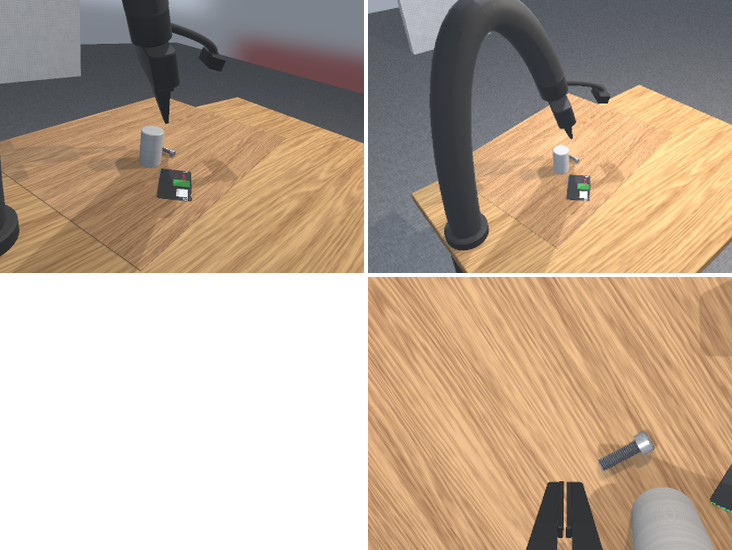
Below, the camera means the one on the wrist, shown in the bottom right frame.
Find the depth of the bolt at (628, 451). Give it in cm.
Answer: About 16.6 cm.
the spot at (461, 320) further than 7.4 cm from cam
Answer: Yep.
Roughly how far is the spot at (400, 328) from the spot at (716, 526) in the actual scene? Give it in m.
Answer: About 0.236 m.
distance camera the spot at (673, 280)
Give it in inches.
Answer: About 5.8 in.
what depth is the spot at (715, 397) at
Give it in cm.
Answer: About 15.5 cm.
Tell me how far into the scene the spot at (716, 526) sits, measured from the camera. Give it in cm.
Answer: About 17.3 cm.
